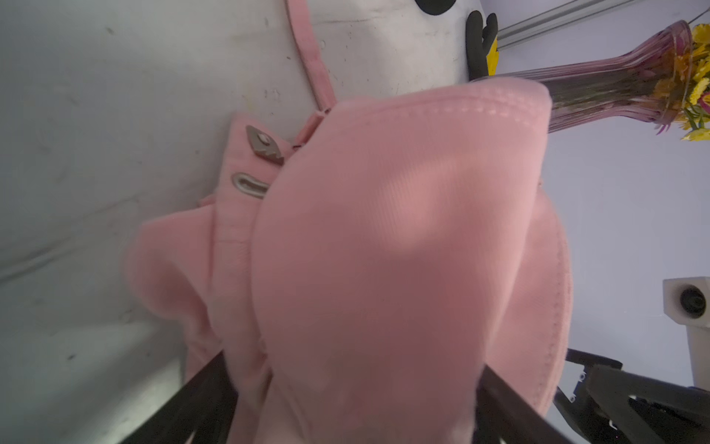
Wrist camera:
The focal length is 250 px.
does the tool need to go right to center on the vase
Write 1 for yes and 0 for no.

1

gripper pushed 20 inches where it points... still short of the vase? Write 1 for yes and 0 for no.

0

